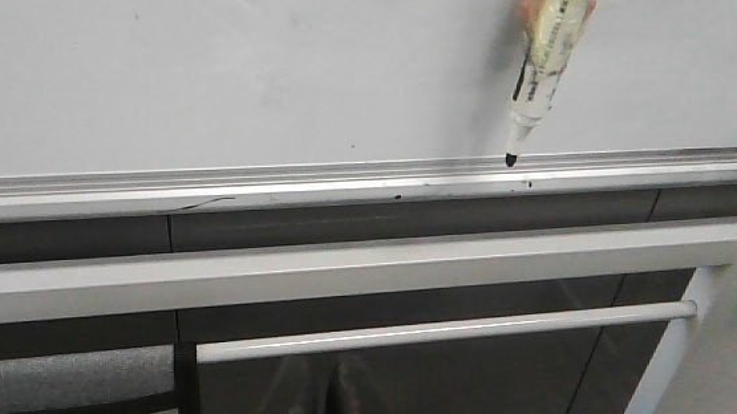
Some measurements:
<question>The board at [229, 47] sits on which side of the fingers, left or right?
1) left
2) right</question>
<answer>1</answer>
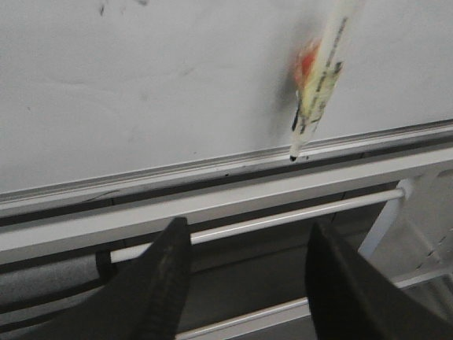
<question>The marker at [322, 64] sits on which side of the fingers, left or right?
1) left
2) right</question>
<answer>2</answer>
